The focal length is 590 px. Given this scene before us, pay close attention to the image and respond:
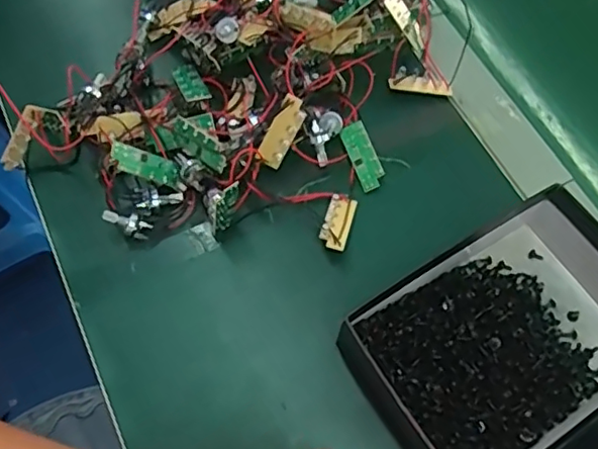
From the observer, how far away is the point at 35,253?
1049 millimetres

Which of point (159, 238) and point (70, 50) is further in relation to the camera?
point (70, 50)

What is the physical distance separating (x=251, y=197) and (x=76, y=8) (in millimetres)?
232

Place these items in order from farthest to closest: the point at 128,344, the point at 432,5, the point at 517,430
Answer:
the point at 432,5
the point at 128,344
the point at 517,430

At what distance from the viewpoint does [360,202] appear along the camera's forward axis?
1.306 feet

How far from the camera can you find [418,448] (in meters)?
0.326

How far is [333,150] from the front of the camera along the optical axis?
403mm

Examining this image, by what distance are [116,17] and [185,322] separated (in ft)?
0.839

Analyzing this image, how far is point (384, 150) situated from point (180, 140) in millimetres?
141

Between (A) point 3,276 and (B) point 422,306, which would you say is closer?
(B) point 422,306

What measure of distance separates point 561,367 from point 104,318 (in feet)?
0.910

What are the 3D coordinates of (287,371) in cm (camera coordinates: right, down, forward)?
(-0.7, 8.8, 35.2)

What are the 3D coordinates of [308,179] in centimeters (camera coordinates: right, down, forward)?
(0.7, -3.1, 40.1)

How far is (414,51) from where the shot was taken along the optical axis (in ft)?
1.400

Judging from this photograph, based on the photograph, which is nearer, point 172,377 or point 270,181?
point 172,377

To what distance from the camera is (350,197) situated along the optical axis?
0.398 meters

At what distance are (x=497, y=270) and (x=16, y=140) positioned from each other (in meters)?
0.320

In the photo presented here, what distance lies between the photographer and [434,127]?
0.421 m

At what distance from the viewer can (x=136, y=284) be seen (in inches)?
14.64

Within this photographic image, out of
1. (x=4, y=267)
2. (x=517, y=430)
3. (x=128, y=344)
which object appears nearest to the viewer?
(x=517, y=430)

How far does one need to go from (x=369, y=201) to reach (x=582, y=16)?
0.524 meters

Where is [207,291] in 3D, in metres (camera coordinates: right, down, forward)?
(-0.057, 0.042, 0.369)

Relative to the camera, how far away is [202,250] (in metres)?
0.384
